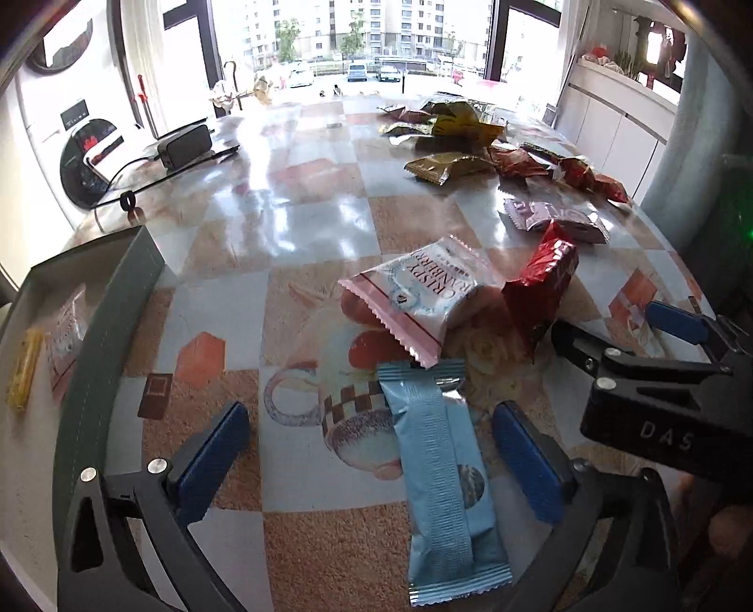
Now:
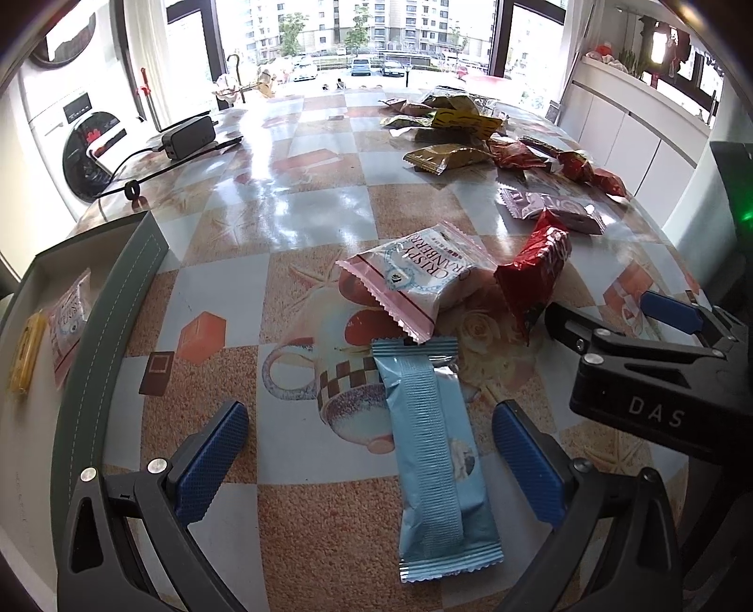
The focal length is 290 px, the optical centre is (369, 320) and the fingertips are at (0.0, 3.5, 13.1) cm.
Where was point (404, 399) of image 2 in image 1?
[412, 425]
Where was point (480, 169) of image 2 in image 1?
[482, 177]
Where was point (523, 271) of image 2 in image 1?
[531, 287]
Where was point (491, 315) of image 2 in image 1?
[497, 333]
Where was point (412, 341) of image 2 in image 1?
[419, 365]
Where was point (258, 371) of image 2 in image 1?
[260, 395]
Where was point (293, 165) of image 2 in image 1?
[292, 175]
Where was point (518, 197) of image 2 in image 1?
[522, 207]
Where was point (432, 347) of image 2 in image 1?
[439, 370]
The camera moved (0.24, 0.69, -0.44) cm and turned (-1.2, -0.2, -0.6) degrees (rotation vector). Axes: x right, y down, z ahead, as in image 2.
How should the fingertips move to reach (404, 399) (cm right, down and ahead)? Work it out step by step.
In image 1: (412, 425)
Lens distortion: too large to triangulate
Depth ≈ 10.1 cm
Right of the camera = (x - centre x) * depth / focal length = (404 - 369) * 10.1 / 290 = 1.2 cm
Down from the camera = (y - centre y) * depth / focal length = (399 - 320) * 10.1 / 290 = 2.8 cm
Offset = (right, down, depth) - fingertips = (1.2, 2.8, 10.1) - (0.0, 3.5, 13.1) = (1.2, -0.7, -3.0) cm
If I closed now, would that point be between the fingertips? maybe
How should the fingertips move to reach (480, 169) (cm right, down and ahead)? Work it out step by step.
In image 1: (482, 177)
Lens distortion: too large to triangulate
Depth ≈ 22.3 cm
Right of the camera ≈ 10.1 cm
Down from the camera ≈ -13.8 cm
Offset = (right, down, depth) - fingertips = (10.1, -13.8, 22.3) - (0.0, 3.5, 13.1) = (10.1, -17.3, 9.2) cm
If I closed now, would that point be between the fingertips? no
